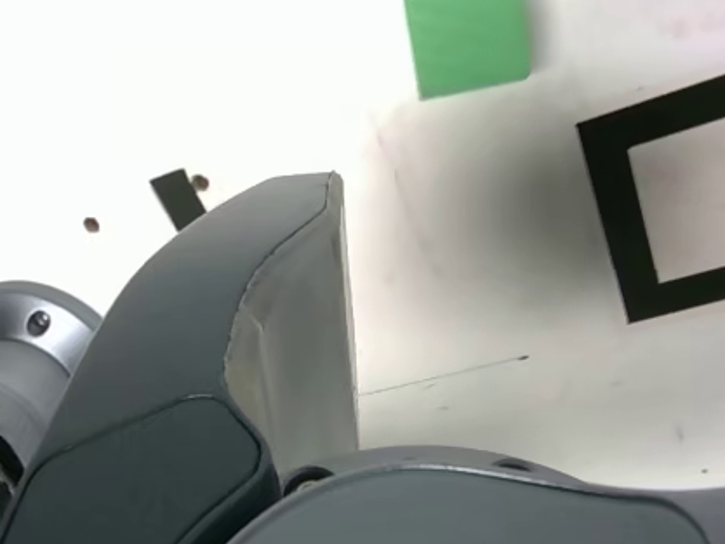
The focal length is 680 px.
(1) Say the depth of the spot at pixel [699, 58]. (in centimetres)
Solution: 27.1 cm
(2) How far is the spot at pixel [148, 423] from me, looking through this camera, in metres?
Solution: 0.072 m
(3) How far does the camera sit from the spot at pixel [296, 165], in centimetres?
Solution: 30.8 cm
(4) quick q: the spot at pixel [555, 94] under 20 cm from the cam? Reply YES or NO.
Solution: NO
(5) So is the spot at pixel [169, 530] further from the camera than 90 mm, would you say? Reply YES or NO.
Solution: NO
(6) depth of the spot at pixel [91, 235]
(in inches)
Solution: 13.2 in
